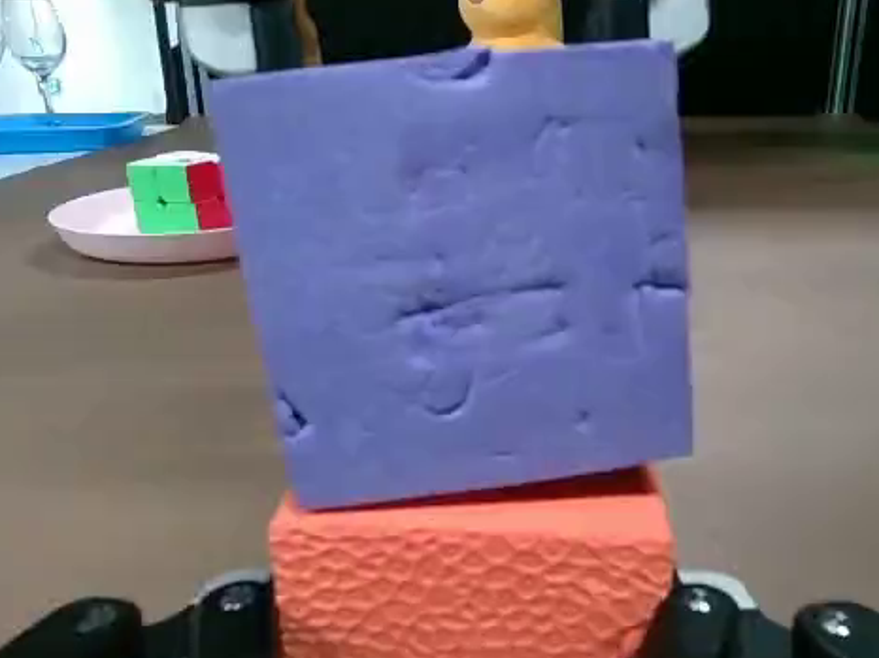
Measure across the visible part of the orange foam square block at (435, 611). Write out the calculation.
Actual size ≈ 5.5 cm
Edge pixels: (280, 621), (664, 597)
Size in the image = √((664 − 280)² + (621 − 597)²) = 385 px
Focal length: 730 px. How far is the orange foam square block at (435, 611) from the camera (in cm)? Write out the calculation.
Distance from the camera = focal length × actual size / size in the image = 730 × 5.5 / 385 = 10.4 cm
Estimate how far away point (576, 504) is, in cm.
10.2
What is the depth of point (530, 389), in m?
0.10
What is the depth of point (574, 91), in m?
0.09
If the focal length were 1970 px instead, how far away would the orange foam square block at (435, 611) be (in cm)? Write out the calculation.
Distance from the camera = focal length × actual size / size in the image = 1970 × 5.5 / 385 = 28.1 cm
